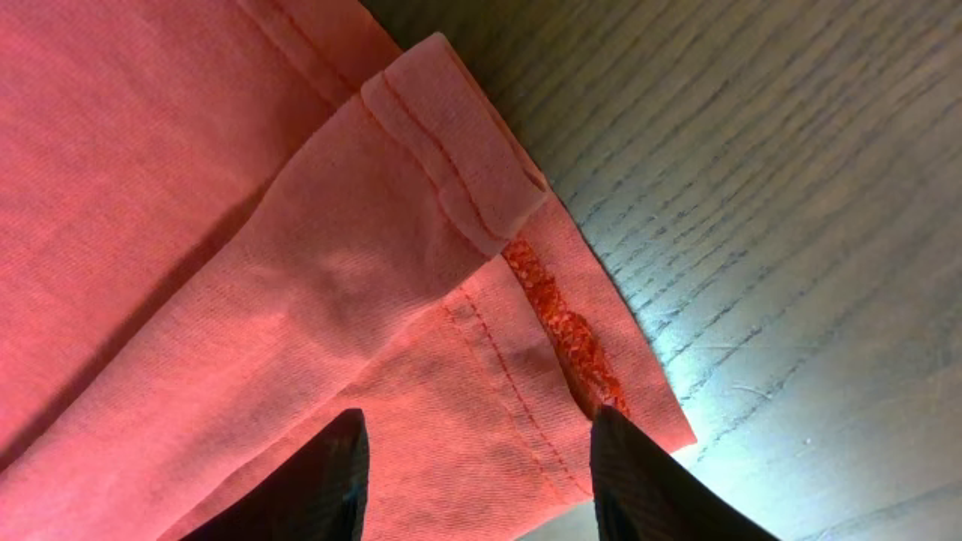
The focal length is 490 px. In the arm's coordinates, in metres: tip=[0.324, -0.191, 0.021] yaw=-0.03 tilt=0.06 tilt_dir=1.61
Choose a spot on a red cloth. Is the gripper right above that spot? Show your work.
Red cloth: at (295, 316)
Going straight down, the gripper lands at: (477, 367)
Gap right in the image ≈ -0.041 m
Gap up in the image ≈ 0.016 m
Image right, in the arm's axes = (cos(yaw), sin(yaw)) = (cos(-0.03), sin(-0.03)) = (1.000, -0.030)
Image up, in the arm's axes = (-sin(yaw), cos(yaw)) = (0.030, 1.000)
Move = gap right * image right + gap up * image up = -0.041 * (1.000, -0.030) + 0.016 * (0.030, 1.000) = (-0.041, 0.017) m
Target = tip + move = (0.324, -0.191) + (-0.041, 0.017) = (0.283, -0.174) m
Distance to move = sqrt((-0.041)^2 + 0.017^2) = 0.044 m
Lined up (within 0.02 m)? 0.044 >= 0.02, so no
